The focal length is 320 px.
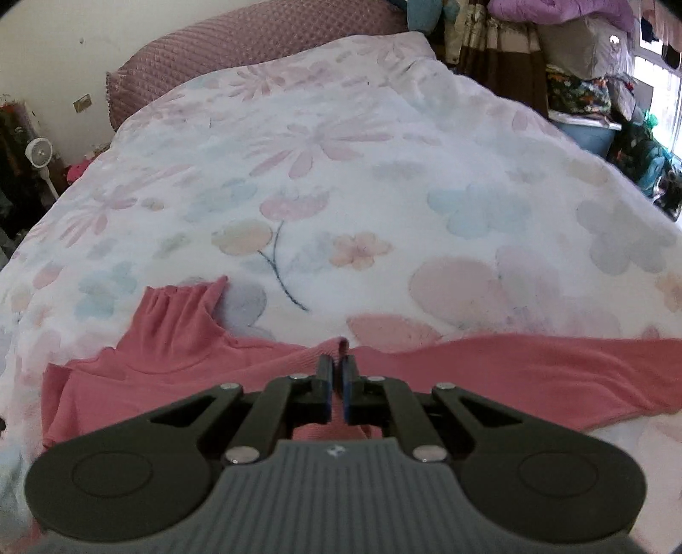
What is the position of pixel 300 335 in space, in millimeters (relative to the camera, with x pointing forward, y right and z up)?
(319, -39, -50)

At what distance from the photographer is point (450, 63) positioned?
1.33m

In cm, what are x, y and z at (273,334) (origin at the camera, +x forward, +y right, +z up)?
(32.5, -6.8, -5.1)

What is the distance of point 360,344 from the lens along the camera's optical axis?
0.992 ft

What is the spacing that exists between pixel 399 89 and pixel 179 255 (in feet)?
2.73

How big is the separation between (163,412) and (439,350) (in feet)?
0.83

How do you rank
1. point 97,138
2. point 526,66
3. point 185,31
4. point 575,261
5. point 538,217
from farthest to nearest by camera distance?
point 97,138, point 185,31, point 526,66, point 538,217, point 575,261

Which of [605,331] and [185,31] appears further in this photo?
[185,31]

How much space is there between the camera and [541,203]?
393 millimetres

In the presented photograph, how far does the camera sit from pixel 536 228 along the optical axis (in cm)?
36.0

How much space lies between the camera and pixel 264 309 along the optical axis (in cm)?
34.7

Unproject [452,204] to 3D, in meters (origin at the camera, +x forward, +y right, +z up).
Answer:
(0.412, 0.159, 0.112)

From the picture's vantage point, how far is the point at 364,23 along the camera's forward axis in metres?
1.25

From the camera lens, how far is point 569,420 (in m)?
0.21

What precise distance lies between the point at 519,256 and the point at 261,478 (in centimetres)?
36.7

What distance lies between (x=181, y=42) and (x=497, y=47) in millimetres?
1677

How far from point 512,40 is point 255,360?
5.362ft

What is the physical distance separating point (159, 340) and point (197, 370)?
8.0cm

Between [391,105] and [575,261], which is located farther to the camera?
[391,105]

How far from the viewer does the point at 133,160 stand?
0.95 metres

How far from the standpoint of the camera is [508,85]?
1120 millimetres

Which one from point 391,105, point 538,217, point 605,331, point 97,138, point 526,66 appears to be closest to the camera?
point 605,331
